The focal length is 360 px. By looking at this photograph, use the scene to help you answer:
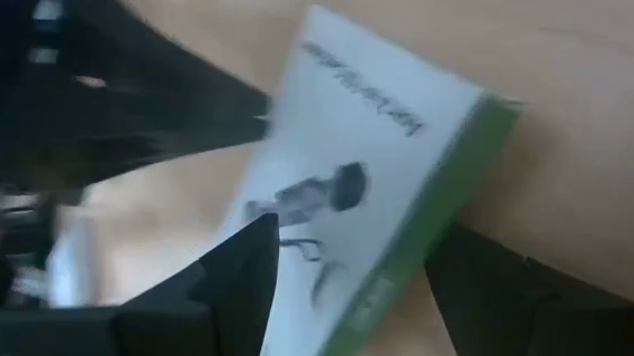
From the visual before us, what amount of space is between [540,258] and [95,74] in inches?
5.37

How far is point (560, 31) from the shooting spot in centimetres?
8.3

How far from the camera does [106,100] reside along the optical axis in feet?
0.380

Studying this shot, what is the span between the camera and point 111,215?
1.105ft

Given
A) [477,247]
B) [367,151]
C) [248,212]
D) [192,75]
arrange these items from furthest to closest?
[248,212]
[192,75]
[367,151]
[477,247]

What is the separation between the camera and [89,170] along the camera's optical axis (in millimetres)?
135

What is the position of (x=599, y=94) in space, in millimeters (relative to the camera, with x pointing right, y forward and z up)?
(62, 78, 18)

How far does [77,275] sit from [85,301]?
2.8 centimetres

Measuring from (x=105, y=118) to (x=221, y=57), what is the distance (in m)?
0.092

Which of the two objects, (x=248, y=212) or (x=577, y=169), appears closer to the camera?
(x=577, y=169)

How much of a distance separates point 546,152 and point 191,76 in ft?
0.368

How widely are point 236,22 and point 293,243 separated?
122mm

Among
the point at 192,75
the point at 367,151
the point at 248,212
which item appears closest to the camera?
the point at 367,151

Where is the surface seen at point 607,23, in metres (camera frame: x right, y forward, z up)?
(0.063, 0.077, 0.034)

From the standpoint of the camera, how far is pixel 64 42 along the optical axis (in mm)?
109

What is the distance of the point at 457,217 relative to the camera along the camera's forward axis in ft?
0.334

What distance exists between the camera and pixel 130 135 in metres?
0.127

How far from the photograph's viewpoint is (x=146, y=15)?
27.7 cm

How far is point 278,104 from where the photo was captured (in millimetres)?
138

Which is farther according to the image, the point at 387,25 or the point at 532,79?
the point at 387,25

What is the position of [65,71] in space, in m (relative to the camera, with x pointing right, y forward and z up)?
(-0.075, 0.108, 0.032)

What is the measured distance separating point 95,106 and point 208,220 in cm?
10.2
